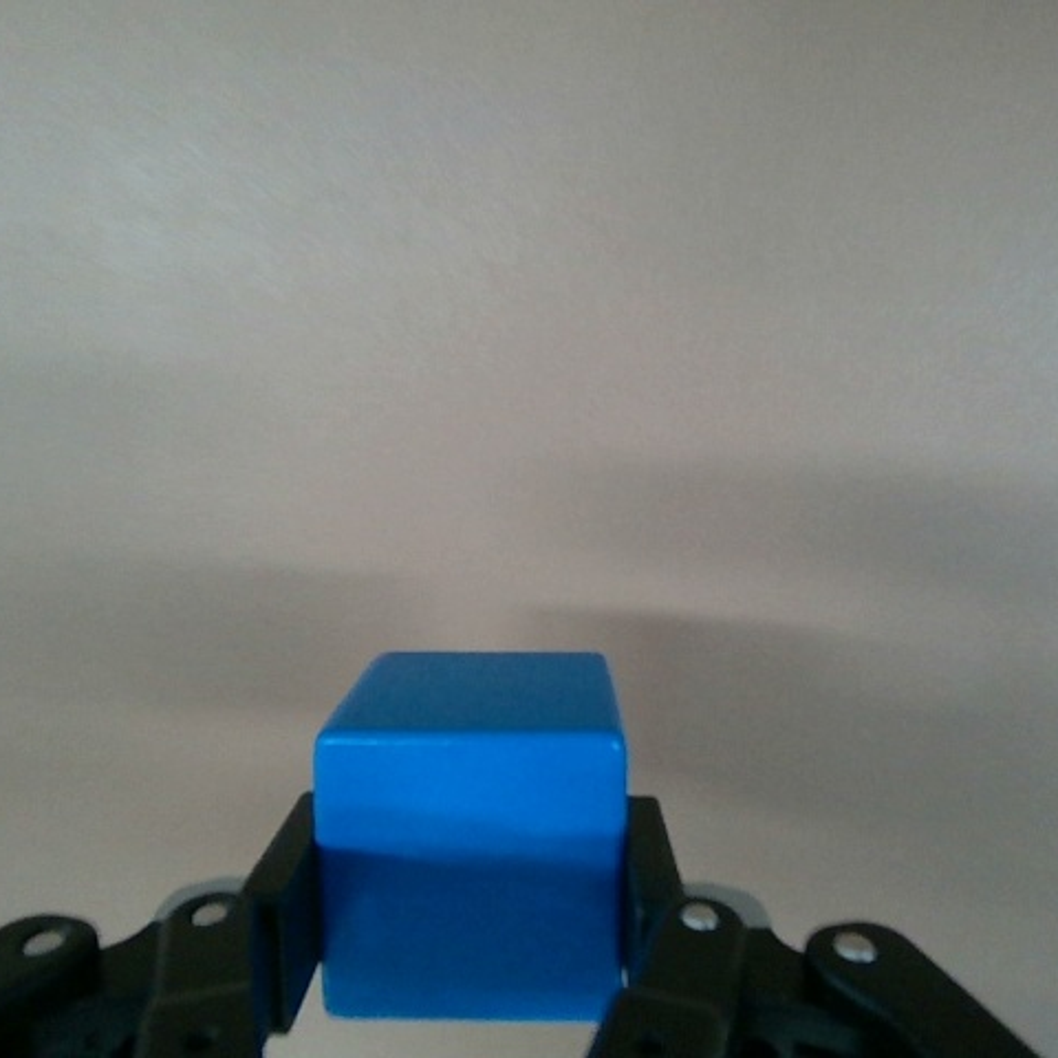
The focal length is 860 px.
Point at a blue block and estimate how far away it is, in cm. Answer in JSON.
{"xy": [470, 770], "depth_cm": 13.0}
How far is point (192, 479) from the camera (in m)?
0.274
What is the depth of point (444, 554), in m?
0.275
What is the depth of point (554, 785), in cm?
13.1
